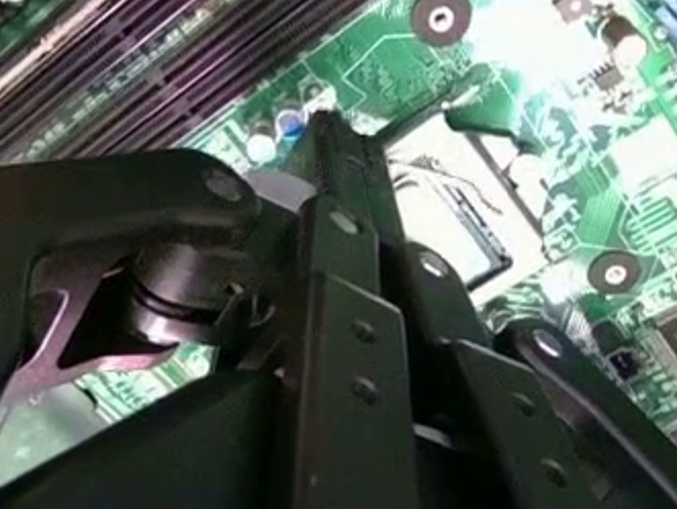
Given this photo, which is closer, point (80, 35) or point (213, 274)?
point (213, 274)

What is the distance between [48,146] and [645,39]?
12.4cm

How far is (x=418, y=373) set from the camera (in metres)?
0.11

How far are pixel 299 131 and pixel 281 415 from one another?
10.2 cm

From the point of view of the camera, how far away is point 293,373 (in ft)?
0.28

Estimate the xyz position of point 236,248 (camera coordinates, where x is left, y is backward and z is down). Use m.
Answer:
(0.014, -0.113, -0.001)

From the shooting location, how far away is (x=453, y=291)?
12.5cm

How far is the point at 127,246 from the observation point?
99 mm

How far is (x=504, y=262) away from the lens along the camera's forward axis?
18.9 cm

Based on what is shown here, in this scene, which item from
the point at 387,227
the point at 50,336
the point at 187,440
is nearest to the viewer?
the point at 187,440

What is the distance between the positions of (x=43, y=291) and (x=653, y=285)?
5.98 inches

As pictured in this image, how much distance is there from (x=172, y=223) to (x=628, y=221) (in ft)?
0.40

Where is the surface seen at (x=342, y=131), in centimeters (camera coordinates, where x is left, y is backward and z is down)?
(-0.1, -15.5, -2.4)

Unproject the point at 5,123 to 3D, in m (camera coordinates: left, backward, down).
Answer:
(0.071, -0.165, -0.028)

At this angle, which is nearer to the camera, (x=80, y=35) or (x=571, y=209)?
(x=80, y=35)

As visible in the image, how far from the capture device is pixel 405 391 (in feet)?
0.29

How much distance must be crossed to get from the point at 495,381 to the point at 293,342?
26 mm

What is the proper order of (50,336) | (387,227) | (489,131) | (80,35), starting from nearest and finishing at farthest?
(50,336)
(387,227)
(80,35)
(489,131)

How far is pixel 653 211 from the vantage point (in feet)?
0.62

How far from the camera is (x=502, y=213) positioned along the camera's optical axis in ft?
0.60

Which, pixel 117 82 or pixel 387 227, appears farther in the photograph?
pixel 117 82

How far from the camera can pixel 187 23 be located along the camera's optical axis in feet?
0.53

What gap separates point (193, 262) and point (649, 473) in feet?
0.21
